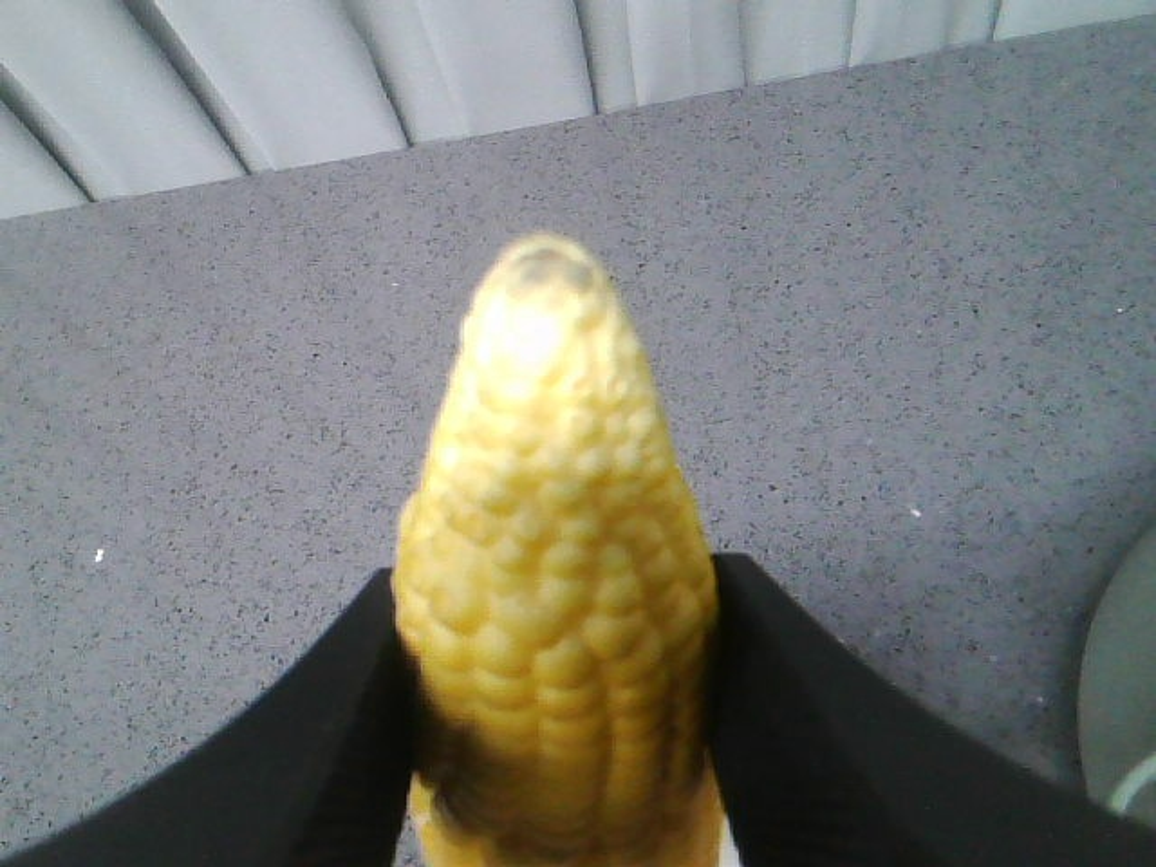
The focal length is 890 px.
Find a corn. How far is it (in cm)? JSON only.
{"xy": [555, 578], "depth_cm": 9.0}
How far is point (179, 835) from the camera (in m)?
0.063
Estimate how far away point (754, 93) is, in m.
0.570
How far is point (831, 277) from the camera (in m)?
0.489
